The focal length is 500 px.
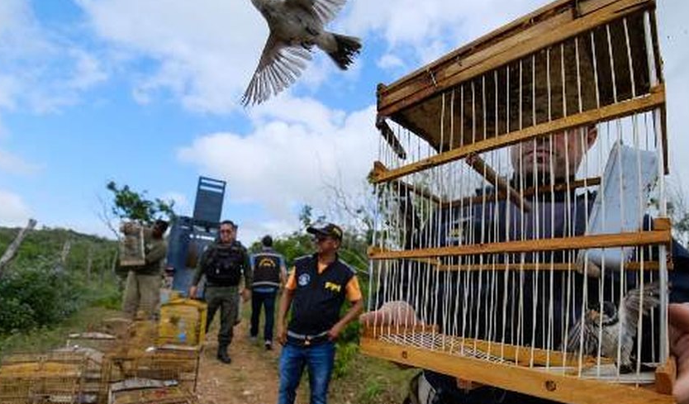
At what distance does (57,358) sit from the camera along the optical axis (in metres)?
5.07

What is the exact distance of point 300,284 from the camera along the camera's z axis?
485 centimetres

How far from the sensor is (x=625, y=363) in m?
1.25

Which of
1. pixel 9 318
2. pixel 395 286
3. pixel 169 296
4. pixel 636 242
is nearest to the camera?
pixel 636 242

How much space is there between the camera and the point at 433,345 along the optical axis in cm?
167

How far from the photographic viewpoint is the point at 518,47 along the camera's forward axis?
1528 millimetres

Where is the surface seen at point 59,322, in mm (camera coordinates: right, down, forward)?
(-6079, 2576, 10739)

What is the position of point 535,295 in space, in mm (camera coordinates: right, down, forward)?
(574, 280, 1505)

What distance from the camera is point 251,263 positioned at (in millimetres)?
8743

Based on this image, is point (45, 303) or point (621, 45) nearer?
point (621, 45)

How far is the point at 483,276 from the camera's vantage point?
1.84 meters

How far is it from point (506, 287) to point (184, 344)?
5.75 m

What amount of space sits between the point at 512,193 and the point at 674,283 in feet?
1.75

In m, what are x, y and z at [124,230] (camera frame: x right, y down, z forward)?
(-3.95, 0.50, 9.00)

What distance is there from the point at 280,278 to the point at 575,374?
8009mm

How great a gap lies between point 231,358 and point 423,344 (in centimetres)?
729

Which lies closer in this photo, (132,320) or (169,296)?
(132,320)

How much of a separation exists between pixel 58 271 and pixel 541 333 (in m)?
12.0

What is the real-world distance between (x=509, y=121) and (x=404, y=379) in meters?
6.27

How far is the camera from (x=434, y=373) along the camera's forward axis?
1898 millimetres

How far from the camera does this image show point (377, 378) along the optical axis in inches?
283

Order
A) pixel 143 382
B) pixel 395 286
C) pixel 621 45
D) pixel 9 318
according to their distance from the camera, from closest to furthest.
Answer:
pixel 621 45, pixel 395 286, pixel 143 382, pixel 9 318

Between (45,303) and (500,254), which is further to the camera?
(45,303)
